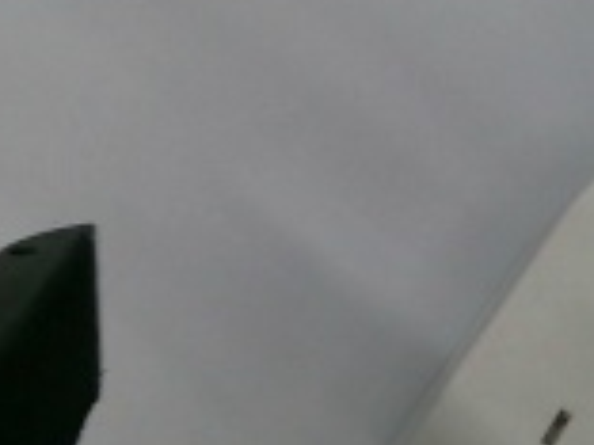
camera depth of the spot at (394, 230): 196 mm
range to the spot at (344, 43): 212 mm
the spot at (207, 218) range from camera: 196 mm
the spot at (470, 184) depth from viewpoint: 200 mm
